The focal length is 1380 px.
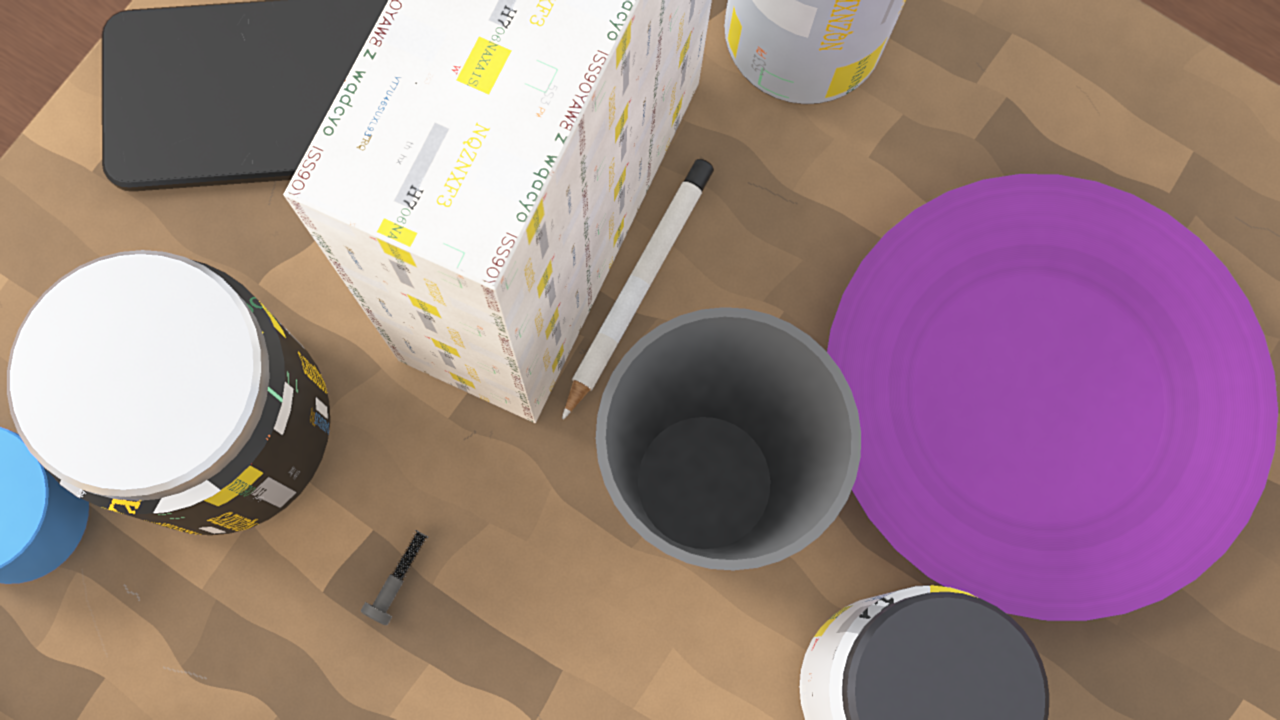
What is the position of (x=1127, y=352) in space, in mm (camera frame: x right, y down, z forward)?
(192, -3, 542)

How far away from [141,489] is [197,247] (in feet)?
0.492

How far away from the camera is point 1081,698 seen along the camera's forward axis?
20.36 inches

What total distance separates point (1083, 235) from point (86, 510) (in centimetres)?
39.9

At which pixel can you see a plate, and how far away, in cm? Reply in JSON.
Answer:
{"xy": [1055, 396], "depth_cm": 53.8}

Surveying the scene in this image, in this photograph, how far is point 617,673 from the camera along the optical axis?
51.5cm

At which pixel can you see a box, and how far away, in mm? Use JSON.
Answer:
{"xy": [495, 174], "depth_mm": 349}

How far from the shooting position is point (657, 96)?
469mm

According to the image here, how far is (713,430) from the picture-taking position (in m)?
0.532

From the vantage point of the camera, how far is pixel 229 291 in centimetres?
43.9

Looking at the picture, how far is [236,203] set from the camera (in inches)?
21.70

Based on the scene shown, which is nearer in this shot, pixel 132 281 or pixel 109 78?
pixel 132 281

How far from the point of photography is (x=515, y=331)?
1.308 feet

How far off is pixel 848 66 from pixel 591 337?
14.4 centimetres

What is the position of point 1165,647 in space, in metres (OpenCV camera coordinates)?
(0.199, 0.109, 0.522)

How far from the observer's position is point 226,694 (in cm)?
51.0

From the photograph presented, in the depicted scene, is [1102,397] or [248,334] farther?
[1102,397]

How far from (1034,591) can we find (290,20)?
0.367 meters

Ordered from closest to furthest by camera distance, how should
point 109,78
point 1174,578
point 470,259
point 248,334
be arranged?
point 470,259 → point 248,334 → point 1174,578 → point 109,78
